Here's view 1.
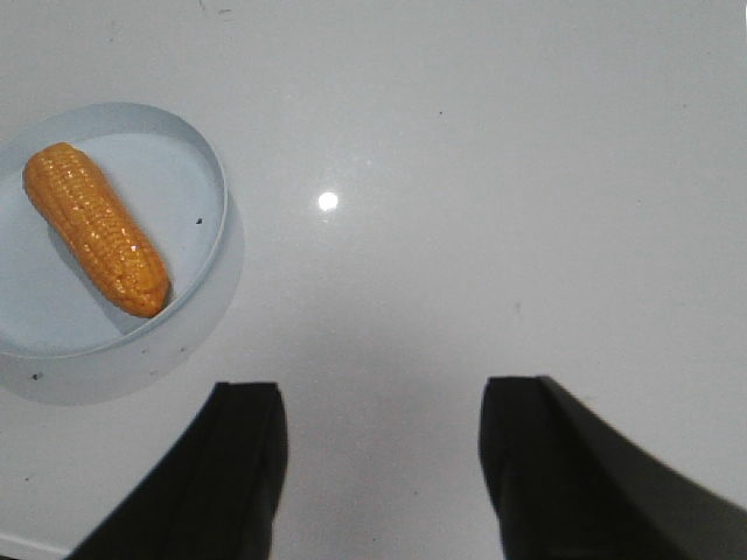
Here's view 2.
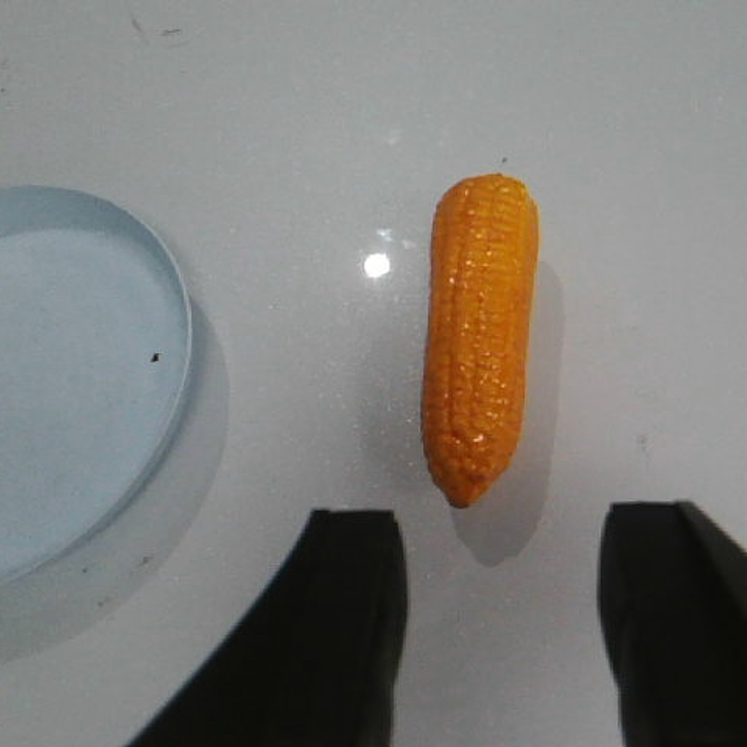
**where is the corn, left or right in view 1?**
left

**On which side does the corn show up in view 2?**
right

